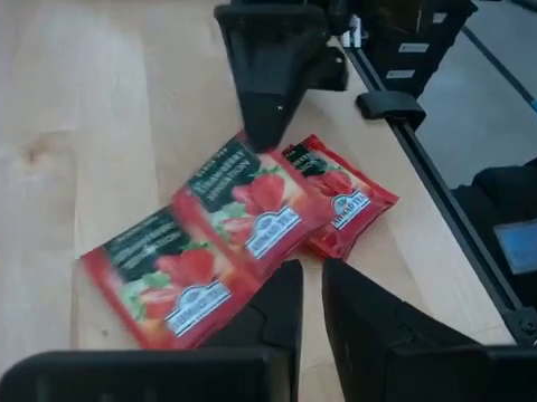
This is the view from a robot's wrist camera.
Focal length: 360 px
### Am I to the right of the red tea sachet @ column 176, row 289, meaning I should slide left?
Yes

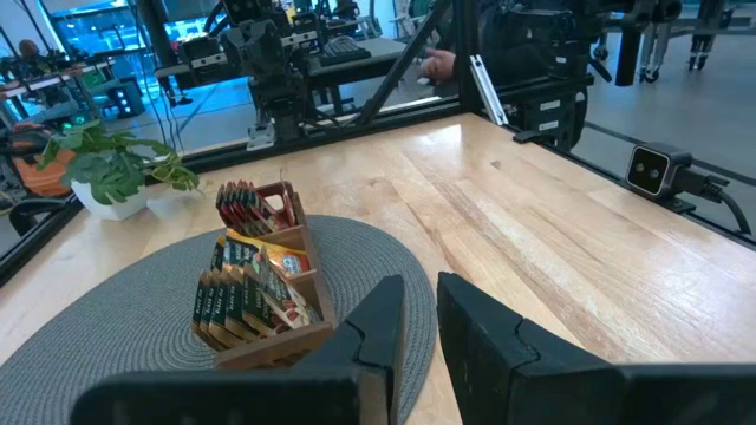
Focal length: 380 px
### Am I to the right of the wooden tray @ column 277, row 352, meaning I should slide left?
Yes

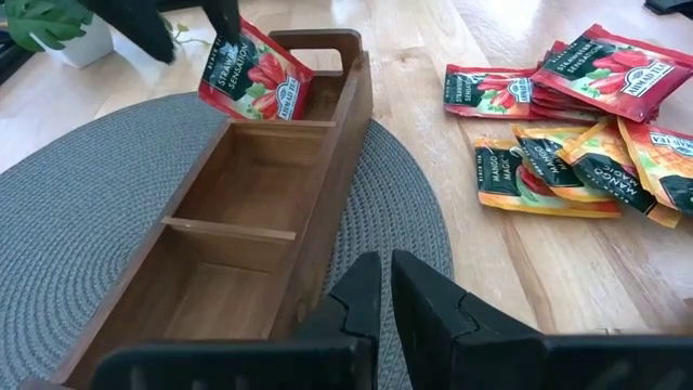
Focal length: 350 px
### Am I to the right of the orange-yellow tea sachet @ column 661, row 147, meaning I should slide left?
No

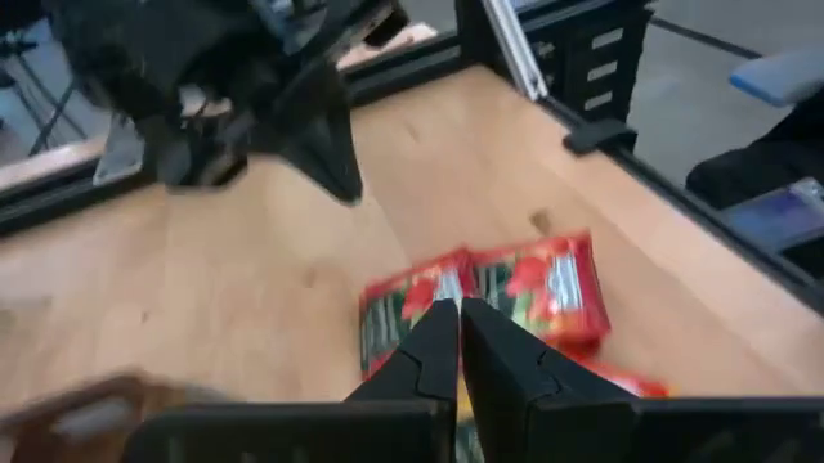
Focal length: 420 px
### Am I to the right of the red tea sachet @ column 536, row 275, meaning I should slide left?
No

